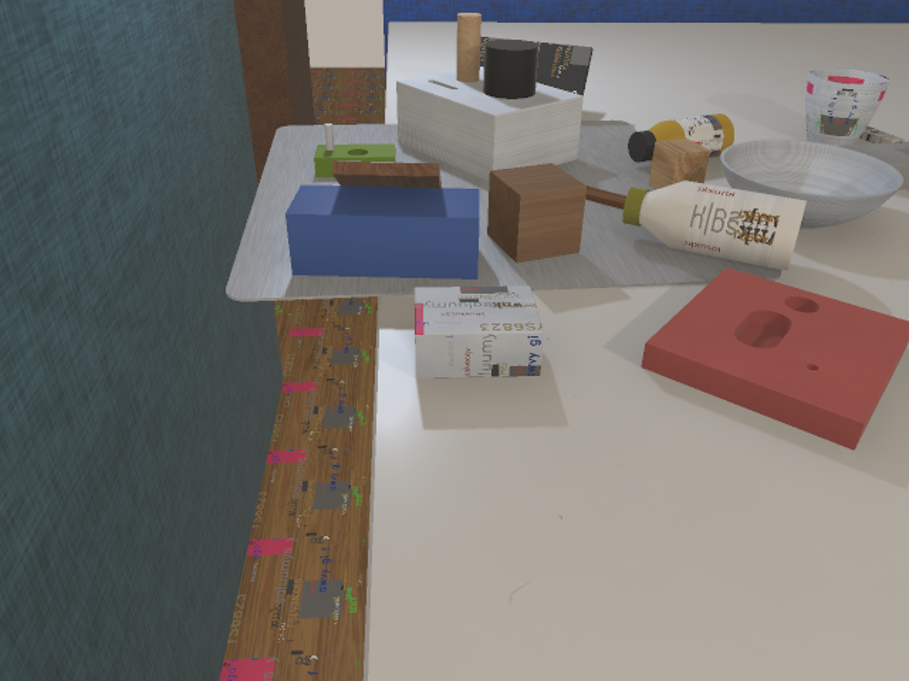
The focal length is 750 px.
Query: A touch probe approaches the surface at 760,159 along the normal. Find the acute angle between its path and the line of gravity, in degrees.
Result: 57
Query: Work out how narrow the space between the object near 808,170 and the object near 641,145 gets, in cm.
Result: 6.0
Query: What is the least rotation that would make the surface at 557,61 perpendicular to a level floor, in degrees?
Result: 27
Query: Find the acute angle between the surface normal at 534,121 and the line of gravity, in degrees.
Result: 90
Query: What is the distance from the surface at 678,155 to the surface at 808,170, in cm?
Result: 13.5
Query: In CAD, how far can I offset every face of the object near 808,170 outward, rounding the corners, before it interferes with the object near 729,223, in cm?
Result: 2.4
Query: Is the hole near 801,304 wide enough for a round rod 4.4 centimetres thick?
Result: no
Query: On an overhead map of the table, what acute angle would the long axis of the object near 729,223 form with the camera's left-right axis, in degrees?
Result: 26
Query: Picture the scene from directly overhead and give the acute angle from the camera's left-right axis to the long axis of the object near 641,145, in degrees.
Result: 25
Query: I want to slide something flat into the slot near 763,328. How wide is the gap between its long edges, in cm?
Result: 2.7
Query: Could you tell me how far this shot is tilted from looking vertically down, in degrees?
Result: 58
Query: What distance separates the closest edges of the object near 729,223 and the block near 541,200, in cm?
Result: 4.1
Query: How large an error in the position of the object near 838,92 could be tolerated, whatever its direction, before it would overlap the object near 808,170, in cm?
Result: 13.3
